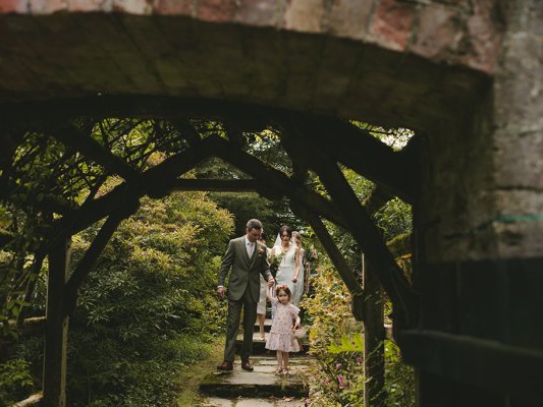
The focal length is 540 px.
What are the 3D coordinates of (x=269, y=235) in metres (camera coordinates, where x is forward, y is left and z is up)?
(15.99, 0.06, -0.94)

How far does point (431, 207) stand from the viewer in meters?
2.20

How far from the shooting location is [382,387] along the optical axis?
13.6 ft

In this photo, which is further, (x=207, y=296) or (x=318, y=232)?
(x=207, y=296)

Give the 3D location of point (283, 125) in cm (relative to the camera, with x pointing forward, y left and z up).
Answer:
(265, -6, 38)

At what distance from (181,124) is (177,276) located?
457 cm

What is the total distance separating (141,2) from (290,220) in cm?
1495

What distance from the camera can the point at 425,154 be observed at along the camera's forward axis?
92.5 inches

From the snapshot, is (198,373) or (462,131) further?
(198,373)

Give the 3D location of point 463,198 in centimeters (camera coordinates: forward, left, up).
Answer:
(188, -66, 2)

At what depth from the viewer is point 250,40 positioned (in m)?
1.73

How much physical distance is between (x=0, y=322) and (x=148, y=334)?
430 cm

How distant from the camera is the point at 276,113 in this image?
263 cm

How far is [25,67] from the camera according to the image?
195 cm

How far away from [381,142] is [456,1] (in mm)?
1044

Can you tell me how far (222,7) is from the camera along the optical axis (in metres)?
1.64

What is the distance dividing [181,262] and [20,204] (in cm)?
465

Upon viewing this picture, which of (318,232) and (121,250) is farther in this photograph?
(121,250)

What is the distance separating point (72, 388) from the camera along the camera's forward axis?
5717 millimetres

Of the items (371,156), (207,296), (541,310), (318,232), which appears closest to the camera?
(541,310)

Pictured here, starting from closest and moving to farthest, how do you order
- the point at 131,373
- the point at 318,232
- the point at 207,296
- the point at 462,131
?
the point at 462,131 < the point at 318,232 < the point at 131,373 < the point at 207,296

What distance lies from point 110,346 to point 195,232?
9.62 feet

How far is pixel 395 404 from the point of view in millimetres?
3784
